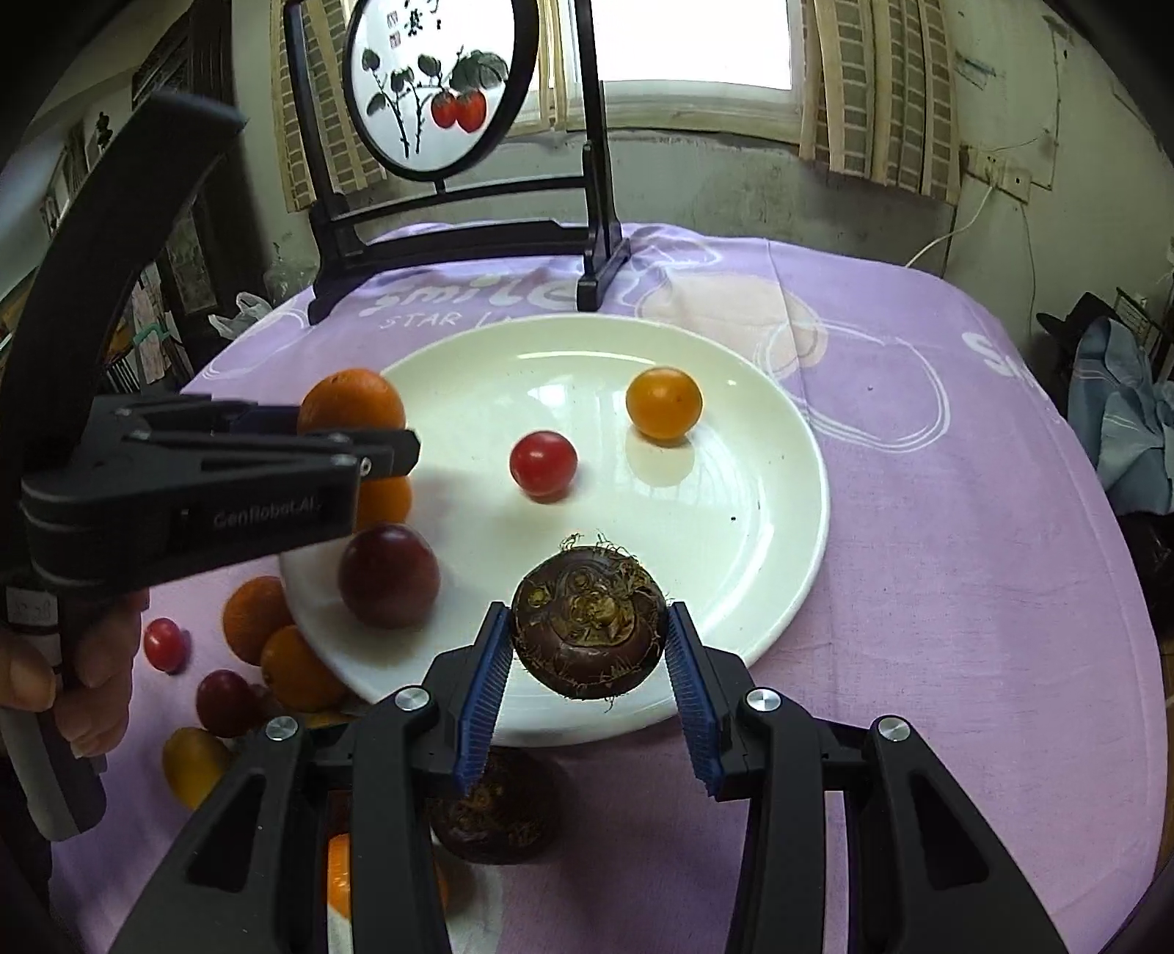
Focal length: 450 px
**Question:** Would a right-to-left scan of this photo reach the red tomato at (544, 461) before the orange at (295, 674)?
**Answer:** yes

**Question:** To avoid crossing, the arm entering from the image's left edge should take which object, the orange at (295, 674) or the red tomato at (544, 461)?
**Answer:** the orange

